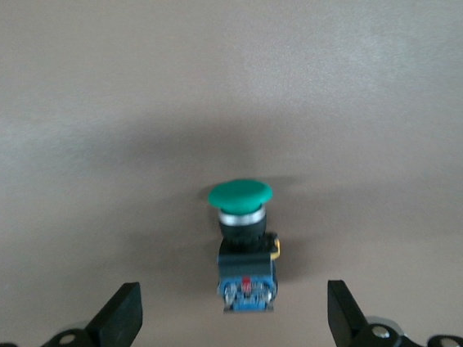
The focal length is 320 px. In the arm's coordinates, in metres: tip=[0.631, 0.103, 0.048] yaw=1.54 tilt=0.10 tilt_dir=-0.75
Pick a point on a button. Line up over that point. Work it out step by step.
Button: pixel (241, 239)
Where the gripper would land: (240, 262)
Gap right in the image ≈ 0.001 m
Gap up in the image ≈ 0.013 m
Image right, in the arm's axes = (cos(yaw), sin(yaw)) = (cos(1.54), sin(1.54)) = (0.031, 1.000)
Image up, in the arm's axes = (-sin(yaw), cos(yaw)) = (-1.000, 0.031)
Move = gap right × image right + gap up × image up = 0.001 × (0.031, 1.000) + 0.013 × (-1.000, 0.031) = (-0.013, 0.001) m
New position = tip + move = (0.631, 0.103) + (-0.013, 0.001) = (0.618, 0.104) m
Length of the move = √((-0.013)² + 0.001²) = 0.013 m
Lined up already (within 0.02 m)? 0.013 < 0.02, so yes
